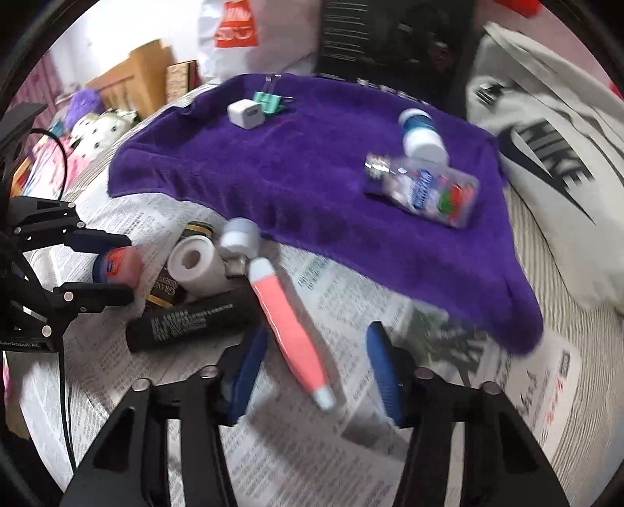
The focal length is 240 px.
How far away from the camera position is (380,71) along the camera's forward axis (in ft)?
0.81

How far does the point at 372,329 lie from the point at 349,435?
0.06 metres

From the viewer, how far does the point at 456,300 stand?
0.12 meters

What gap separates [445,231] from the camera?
15.3cm

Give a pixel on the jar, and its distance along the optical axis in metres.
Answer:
(112, 261), 0.117 metres

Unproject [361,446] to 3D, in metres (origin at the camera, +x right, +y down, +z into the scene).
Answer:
(0.022, 0.091, 0.094)

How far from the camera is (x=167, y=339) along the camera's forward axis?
0.338 feet

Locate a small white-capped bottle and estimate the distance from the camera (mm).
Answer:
[237, 238], 127 mm

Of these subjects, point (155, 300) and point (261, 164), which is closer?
point (155, 300)

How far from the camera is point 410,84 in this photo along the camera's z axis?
240 millimetres

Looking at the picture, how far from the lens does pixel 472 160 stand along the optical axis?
18.8 cm

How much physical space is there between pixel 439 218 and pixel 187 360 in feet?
0.60

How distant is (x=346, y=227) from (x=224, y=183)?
0.257ft

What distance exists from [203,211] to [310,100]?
0.642ft

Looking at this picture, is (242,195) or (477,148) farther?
(477,148)

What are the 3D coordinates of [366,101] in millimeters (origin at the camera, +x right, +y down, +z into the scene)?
(56, -187, 223)

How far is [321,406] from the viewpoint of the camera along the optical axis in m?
0.10

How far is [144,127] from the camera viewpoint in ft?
0.58

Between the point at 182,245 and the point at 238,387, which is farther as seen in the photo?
the point at 182,245

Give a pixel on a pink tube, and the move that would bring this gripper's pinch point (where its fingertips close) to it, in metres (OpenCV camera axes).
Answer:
(284, 324), offset (-0.017, -0.008, -0.014)
